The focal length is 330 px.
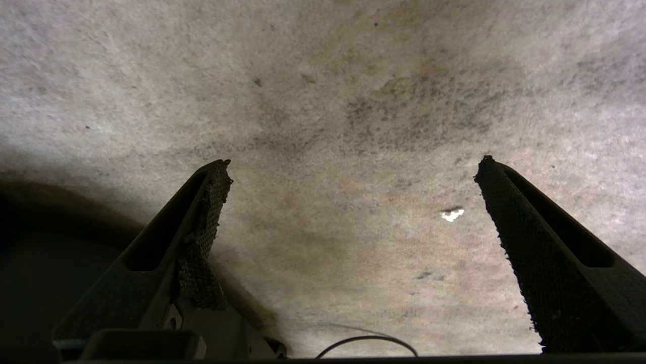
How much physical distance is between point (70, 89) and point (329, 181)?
0.195 metres

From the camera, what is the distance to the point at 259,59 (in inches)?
7.54

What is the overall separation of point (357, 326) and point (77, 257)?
402 millimetres

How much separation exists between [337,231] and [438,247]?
0.102 m

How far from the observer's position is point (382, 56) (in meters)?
0.182

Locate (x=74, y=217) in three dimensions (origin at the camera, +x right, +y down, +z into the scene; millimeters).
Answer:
(-278, 42, 359)

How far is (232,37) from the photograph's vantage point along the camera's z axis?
0.183 meters

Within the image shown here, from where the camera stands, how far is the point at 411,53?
0.587 ft

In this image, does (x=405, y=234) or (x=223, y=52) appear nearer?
(x=223, y=52)

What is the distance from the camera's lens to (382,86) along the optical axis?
0.197 metres

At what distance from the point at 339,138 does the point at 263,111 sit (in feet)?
0.183

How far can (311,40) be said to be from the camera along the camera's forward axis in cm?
17.9

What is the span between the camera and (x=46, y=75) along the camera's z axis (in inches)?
8.49

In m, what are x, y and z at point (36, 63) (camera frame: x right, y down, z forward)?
(-0.186, -0.074, 0.209)

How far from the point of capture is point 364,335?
1.819 ft

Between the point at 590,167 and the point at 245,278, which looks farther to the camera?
the point at 245,278

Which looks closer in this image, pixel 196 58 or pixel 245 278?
pixel 196 58
